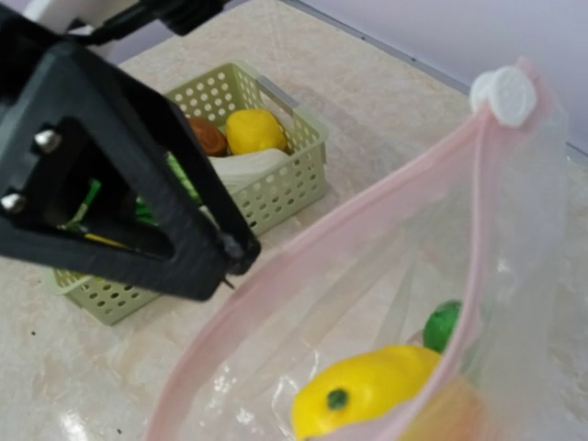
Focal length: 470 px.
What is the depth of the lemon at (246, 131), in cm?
53.3
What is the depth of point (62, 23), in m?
0.157
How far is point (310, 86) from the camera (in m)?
0.632
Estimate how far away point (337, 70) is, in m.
0.647
